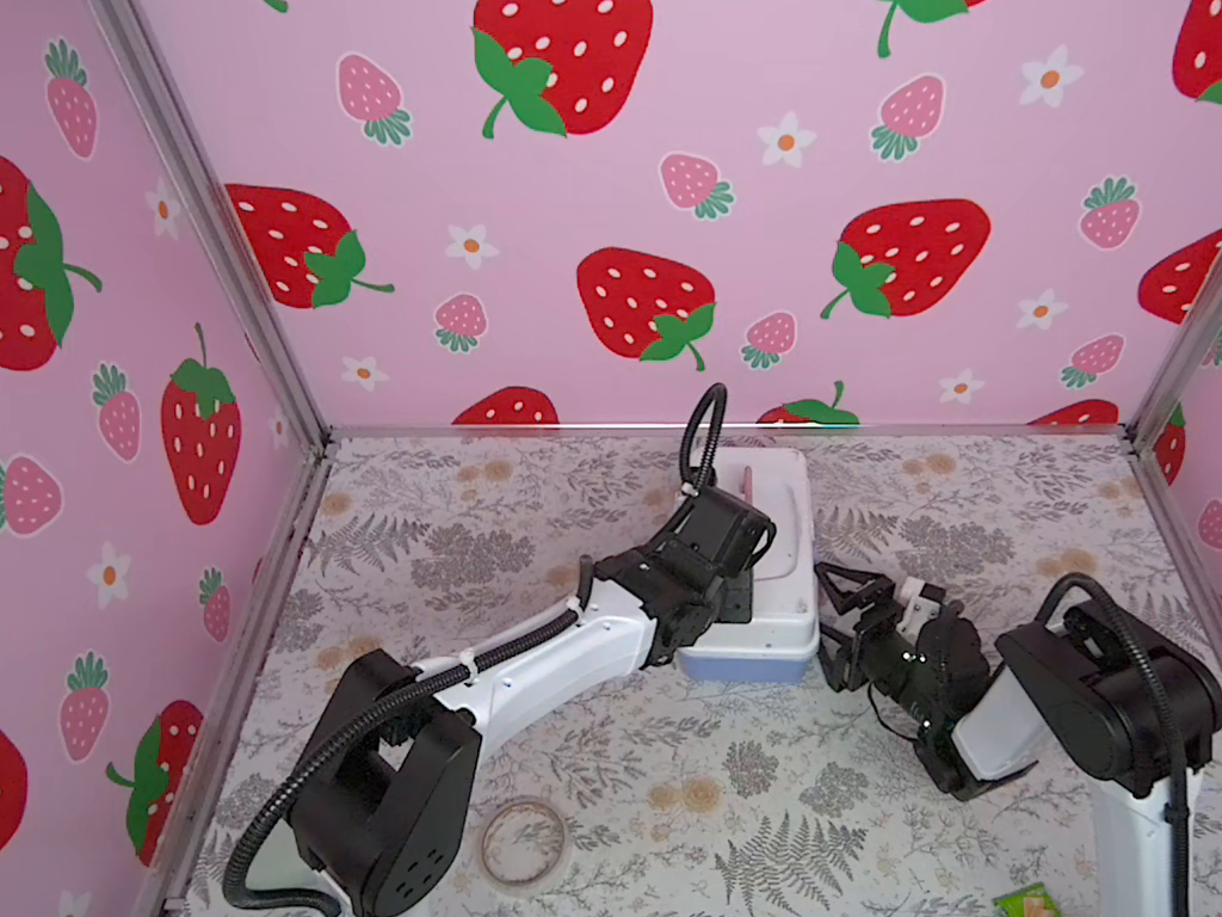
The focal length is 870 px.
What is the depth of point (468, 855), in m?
0.87
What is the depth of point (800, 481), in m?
1.01
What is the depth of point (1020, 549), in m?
1.11
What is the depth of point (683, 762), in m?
0.93
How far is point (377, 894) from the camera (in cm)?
47.4
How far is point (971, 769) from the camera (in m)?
0.78
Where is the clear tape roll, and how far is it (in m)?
(520, 839), 0.882 m
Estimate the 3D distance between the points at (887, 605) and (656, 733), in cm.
28.5
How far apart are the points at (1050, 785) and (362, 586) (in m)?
0.82
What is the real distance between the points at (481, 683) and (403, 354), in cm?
78.1
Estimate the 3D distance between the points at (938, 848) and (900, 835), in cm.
3.8
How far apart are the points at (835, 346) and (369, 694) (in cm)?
85.1
